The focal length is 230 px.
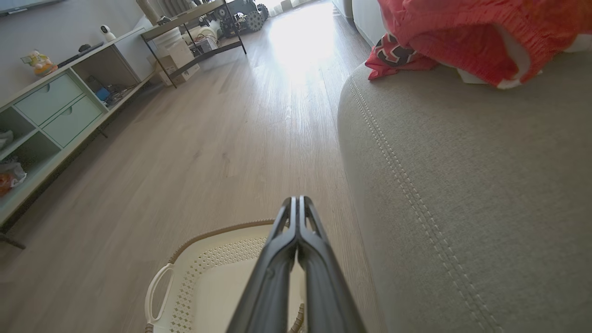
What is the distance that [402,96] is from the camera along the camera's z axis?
279 millimetres

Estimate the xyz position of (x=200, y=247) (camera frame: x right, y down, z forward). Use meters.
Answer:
(-0.206, 0.175, 0.498)

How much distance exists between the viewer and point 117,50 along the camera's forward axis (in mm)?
1771

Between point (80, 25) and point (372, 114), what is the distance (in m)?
2.763

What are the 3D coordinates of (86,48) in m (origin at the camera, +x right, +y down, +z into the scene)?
(-1.663, -0.943, 1.772)

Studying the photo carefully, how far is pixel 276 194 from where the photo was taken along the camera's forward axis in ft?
2.403

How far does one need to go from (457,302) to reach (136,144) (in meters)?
1.743

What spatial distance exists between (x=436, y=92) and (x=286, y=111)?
2.982 feet

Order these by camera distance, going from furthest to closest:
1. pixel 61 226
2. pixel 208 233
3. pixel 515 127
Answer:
pixel 61 226 → pixel 208 233 → pixel 515 127

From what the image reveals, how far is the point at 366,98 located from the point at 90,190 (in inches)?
60.07

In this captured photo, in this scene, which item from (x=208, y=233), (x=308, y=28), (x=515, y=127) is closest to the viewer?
(x=515, y=127)

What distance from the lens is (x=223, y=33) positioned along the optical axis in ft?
10.480

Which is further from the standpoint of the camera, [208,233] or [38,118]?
[38,118]

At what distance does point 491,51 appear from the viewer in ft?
0.630

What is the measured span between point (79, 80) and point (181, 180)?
1181mm

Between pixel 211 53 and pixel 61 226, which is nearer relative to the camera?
pixel 61 226

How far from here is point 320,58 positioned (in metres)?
1.479

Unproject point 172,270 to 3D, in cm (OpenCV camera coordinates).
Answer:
(-25.2, 21.4, 47.1)

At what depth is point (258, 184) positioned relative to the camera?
79.9cm

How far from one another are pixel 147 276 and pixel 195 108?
1168 millimetres

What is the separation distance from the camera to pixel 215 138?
1.162 meters

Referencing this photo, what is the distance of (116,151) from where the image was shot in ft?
4.935

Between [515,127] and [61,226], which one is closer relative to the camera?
[515,127]
